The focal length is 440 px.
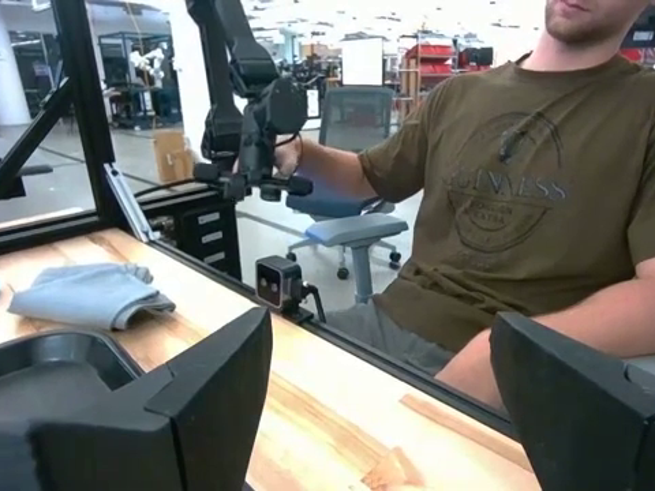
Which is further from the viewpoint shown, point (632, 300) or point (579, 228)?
point (579, 228)

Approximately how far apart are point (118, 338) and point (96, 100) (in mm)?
447

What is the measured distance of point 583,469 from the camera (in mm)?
70

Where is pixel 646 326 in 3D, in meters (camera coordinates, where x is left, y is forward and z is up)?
(-0.310, 0.415, -0.079)

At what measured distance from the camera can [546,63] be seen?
558mm

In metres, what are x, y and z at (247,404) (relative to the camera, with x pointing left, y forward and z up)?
(0.016, 0.087, -0.031)

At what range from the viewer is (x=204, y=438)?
0.222ft

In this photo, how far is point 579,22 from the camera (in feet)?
1.646

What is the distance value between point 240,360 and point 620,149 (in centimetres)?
55.4

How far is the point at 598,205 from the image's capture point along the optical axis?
505 millimetres

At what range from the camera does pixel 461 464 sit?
28.4 cm

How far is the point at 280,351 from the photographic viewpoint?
0.413 metres

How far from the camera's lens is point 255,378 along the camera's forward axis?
9.2 cm

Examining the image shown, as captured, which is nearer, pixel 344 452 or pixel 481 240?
pixel 344 452

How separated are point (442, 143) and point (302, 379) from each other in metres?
0.424

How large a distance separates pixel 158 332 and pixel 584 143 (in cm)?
52.1

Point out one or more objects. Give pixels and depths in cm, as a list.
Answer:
- tray (23, 368): 38.7 cm
- seated person (556, 191): 52.6 cm

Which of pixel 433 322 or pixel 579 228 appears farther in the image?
pixel 433 322
